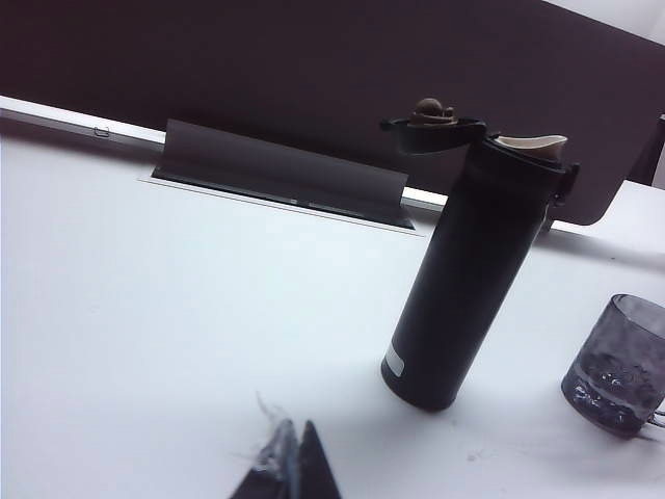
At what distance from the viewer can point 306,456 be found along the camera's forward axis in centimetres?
30.0

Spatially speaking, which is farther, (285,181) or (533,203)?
(285,181)

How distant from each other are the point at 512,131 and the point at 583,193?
0.198 m

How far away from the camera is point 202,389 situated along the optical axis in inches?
12.82

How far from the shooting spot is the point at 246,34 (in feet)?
2.110

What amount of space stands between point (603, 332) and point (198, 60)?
0.587 m

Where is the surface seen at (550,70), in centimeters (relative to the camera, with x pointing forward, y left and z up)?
(72.9, -32.1, 27.7)

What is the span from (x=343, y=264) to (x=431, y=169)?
316 mm

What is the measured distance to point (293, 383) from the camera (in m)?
0.354

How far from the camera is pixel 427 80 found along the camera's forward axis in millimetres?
709

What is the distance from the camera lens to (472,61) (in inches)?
27.78

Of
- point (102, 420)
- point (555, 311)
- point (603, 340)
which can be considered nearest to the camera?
point (102, 420)

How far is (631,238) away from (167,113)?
94.6cm

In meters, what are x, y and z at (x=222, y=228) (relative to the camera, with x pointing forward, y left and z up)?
(0.546, 0.137, 0.026)

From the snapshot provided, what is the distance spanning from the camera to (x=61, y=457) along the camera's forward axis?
10.09 inches

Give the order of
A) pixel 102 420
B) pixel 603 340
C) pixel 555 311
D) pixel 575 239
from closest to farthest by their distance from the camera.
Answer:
pixel 102 420
pixel 603 340
pixel 555 311
pixel 575 239

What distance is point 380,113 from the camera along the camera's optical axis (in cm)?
72.4

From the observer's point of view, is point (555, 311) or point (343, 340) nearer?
point (343, 340)

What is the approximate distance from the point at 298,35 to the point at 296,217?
0.830 feet

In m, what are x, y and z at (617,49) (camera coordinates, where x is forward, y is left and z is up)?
(0.729, -0.426, 0.310)

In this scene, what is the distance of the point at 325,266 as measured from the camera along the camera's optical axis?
53.1cm

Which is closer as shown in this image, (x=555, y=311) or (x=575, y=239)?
(x=555, y=311)

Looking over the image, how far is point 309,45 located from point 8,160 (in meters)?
0.402
